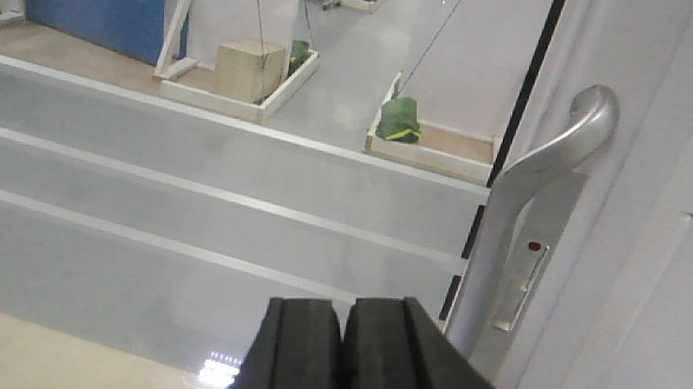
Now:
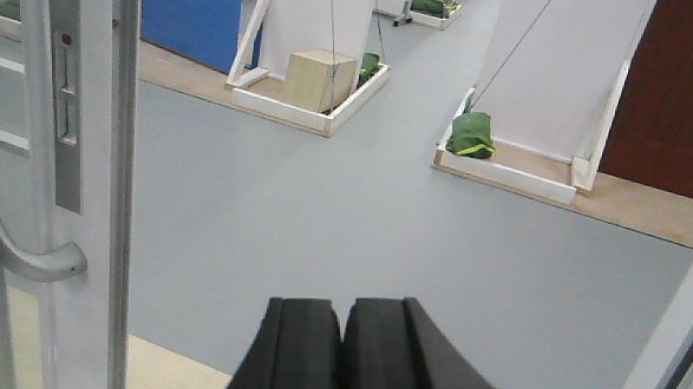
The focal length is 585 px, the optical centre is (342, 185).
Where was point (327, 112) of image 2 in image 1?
[259, 102]
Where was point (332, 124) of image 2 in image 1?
[264, 114]
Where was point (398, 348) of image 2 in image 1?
on the gripper
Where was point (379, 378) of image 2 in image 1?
on the gripper
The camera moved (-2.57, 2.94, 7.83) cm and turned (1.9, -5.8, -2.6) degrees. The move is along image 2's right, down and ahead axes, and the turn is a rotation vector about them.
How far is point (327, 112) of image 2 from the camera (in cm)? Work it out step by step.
Match in image 1: (259, 102)
Lens distortion: small
Corrected for the turn = (259, 102) rotated by (-1.9, 5.8, 2.6) degrees = (322, 120)
Disparity in y = 120 − 112 = 8 px, too small to triangulate
Depth by eye ≈ 282.8 cm
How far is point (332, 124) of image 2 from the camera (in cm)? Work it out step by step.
Match in image 1: (264, 114)
Lens distortion: small
Corrected for the turn = (264, 114) rotated by (-1.9, 5.8, 2.6) degrees = (327, 132)
Disparity in y = 132 − 124 = 8 px, too small to triangulate
Depth by eye ≈ 273.7 cm
